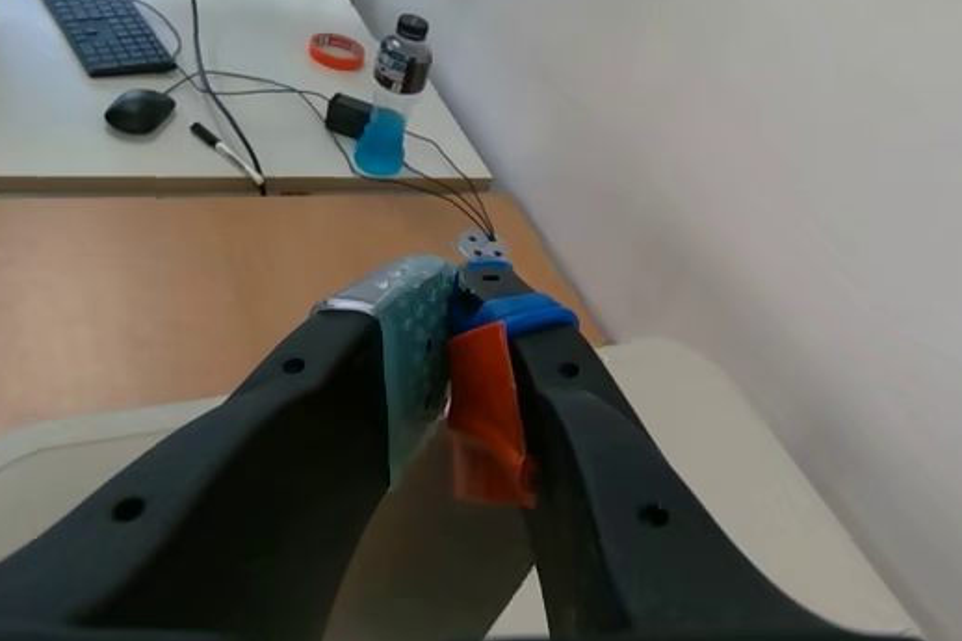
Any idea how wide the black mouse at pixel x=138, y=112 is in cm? 7.4 cm
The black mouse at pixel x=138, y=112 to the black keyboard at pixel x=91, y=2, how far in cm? 29.9 cm
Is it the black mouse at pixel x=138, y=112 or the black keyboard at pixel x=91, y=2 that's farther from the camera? the black keyboard
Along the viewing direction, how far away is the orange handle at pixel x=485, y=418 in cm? 10.6 cm
